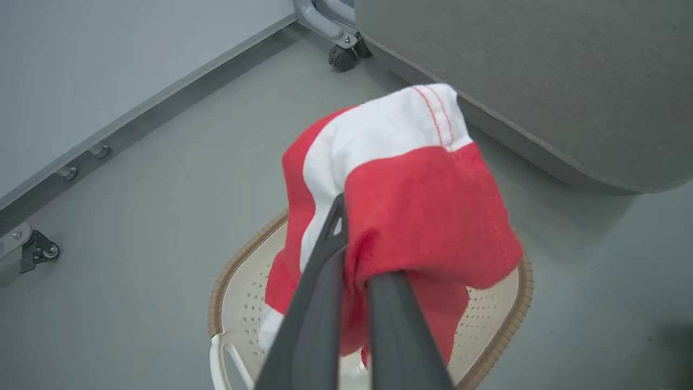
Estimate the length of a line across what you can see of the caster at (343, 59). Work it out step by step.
Real size: about 6.5 cm
Endpoints: (329, 55), (355, 63)
Size in the image = sqrt((355 - 329)^2 + (63 - 55)^2) = 27 px
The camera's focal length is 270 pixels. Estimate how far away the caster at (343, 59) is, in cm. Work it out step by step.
Distance from the camera = focal length * real size / size in the image = 270 * 6.5 / 27 = 65.0 cm
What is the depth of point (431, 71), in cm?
42.2
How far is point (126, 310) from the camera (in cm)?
43.4
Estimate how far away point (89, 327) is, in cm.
42.6
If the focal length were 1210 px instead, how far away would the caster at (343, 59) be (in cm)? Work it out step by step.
Distance from the camera = focal length * real size / size in the image = 1210 * 6.5 / 27 = 291.3 cm
